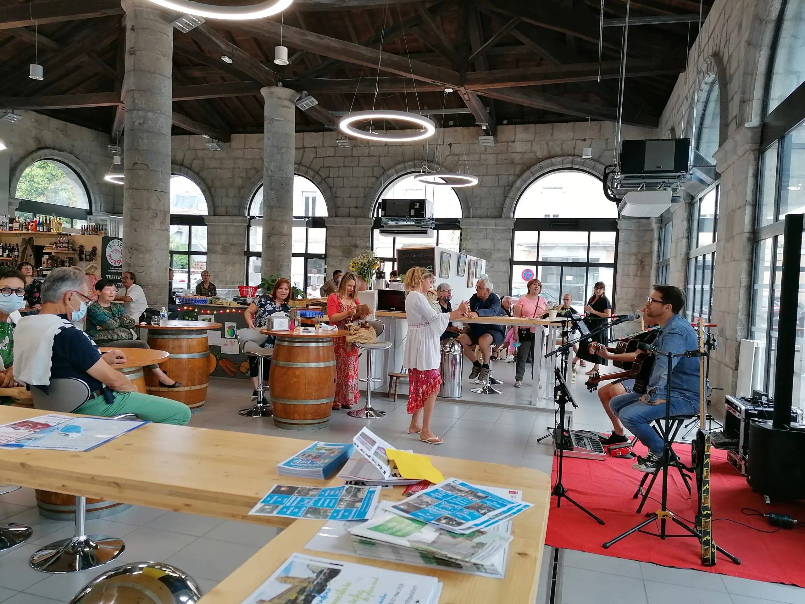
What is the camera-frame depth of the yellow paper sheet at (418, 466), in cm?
172.6
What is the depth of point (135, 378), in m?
3.74
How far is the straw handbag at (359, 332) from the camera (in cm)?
580.5
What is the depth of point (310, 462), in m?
1.79
